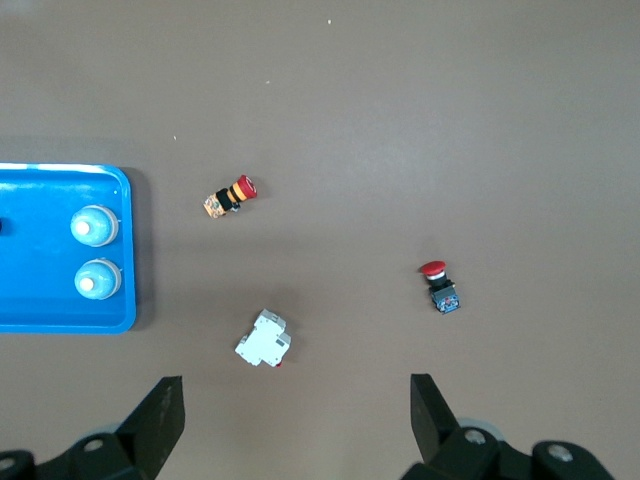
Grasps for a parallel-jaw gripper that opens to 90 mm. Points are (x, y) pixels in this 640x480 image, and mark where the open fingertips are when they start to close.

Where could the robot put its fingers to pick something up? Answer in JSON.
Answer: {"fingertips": [[248, 324], [290, 353]]}

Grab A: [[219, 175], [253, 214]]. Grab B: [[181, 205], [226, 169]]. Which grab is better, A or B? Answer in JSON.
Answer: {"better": "A", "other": "misses"}

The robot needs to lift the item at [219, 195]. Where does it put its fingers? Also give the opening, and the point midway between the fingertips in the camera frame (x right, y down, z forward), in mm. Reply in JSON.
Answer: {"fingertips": [[222, 182], [243, 214]], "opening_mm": 58, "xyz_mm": [-138, -67, 601]}

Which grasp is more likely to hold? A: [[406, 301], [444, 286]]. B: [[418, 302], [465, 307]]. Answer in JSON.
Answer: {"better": "B", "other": "finger_hits_object"}

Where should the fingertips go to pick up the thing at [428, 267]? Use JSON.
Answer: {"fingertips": [[422, 291], [455, 278]]}

